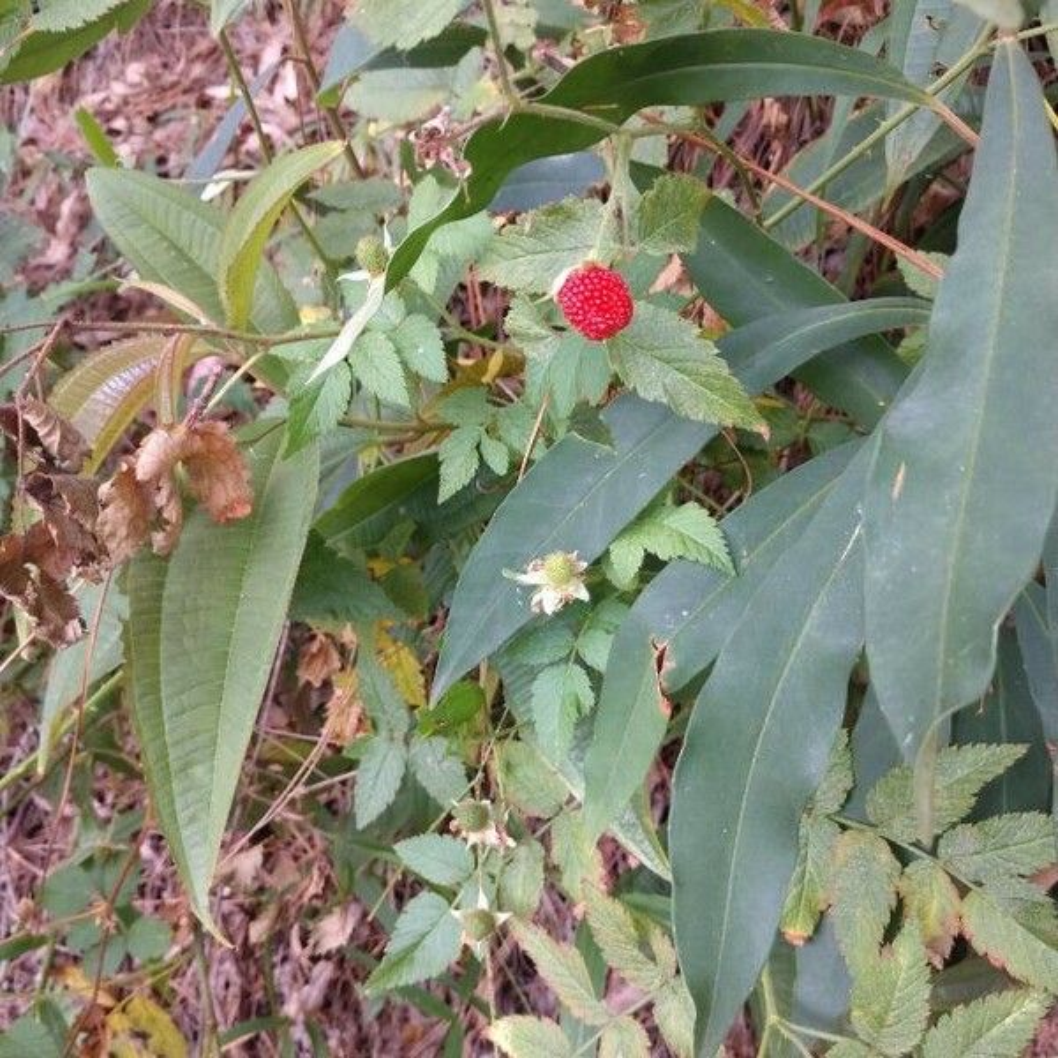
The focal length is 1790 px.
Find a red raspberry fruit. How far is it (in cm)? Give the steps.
Pixel: (595, 302)
Endpoints: (570, 272), (621, 330)
Size in pixels = sqrt((621 - 570)^2 + (330 - 272)^2) = 77 px
Real size: about 1.7 cm
Distance from the camera = focal length * real size / size in pixels = 1790 * 1.7 / 77 = 39.5 cm
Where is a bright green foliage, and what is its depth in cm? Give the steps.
Pixel: (221, 642)
Endpoints: (196, 910), (263, 434)
Size in pixels = sqrt((263 - 196)^2 + (910 - 434)^2) = 481 px
Real size: about 12.0 cm
Distance from the camera = focal length * real size / size in pixels = 1790 * 12.0 / 481 = 44.7 cm
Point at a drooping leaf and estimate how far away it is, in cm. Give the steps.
Pixel: (760, 759)
Endpoints: (702, 1050), (861, 457)
Size in pixels = sqrt((861 - 702)^2 + (1050 - 457)^2) = 614 px
Real size: about 13.8 cm
Distance from the camera = focal length * real size / size in pixels = 1790 * 13.8 / 614 = 40.2 cm
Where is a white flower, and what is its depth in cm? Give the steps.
Pixel: (554, 581)
Endpoints: (529, 600), (586, 568)
Size in pixels = sqrt((586 - 529)^2 + (600 - 568)^2) = 65 px
Real size: about 1.6 cm
Distance from the camera = focal length * real size / size in pixels = 1790 * 1.6 / 65 = 44.1 cm
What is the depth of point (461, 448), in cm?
46.1
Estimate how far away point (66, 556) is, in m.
0.425
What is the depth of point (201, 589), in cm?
45.4
